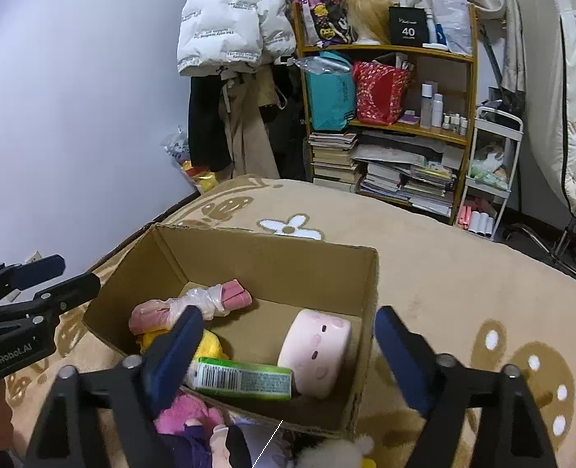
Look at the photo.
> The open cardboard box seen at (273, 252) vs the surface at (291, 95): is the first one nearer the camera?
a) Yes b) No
a
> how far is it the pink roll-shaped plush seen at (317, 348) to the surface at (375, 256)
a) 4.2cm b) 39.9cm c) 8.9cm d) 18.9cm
c
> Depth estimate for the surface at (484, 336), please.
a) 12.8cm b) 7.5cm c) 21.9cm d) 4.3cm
c
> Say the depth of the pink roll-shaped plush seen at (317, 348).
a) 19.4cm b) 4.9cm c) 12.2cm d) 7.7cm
a
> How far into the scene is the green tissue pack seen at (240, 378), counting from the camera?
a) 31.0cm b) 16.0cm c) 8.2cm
b
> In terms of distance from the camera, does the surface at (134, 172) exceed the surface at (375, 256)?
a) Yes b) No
a
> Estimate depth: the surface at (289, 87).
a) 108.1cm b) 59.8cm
a
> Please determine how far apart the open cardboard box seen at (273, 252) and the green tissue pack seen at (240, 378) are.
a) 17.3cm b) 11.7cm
b
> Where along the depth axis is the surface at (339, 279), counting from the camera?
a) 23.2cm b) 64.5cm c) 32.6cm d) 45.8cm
a
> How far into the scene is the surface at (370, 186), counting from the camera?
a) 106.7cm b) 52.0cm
a
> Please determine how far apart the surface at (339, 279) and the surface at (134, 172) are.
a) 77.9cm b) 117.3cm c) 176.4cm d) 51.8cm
b
